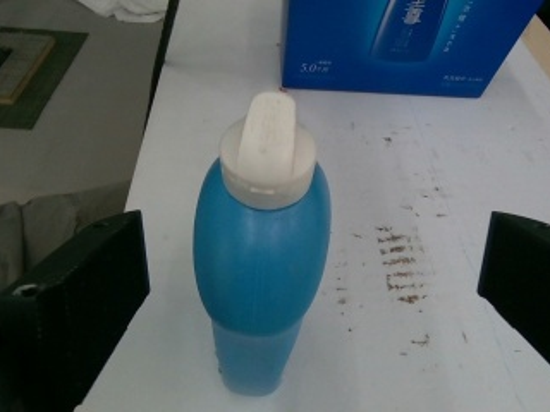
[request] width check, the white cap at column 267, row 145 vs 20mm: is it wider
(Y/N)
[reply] Y
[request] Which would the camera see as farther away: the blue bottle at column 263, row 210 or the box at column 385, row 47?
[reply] The box
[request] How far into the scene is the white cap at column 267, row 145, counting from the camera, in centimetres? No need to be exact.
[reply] 11cm
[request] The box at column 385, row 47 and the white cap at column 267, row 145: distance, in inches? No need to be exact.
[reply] 13in
